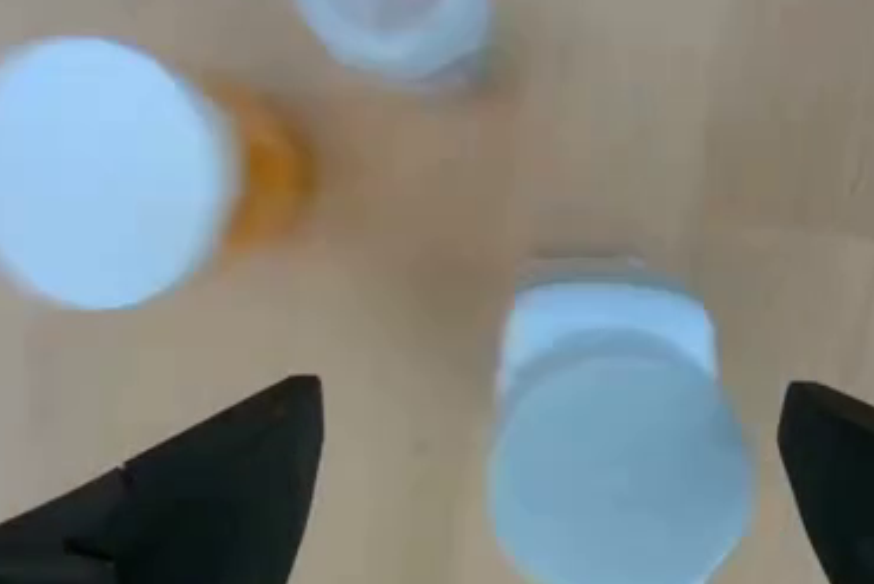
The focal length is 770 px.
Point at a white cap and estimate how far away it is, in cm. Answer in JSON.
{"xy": [95, 154], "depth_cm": 12.6}
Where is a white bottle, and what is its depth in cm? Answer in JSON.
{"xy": [622, 492], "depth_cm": 11.0}
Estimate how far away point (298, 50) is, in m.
0.186
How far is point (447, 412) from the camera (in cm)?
19.8
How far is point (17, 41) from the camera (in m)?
0.191
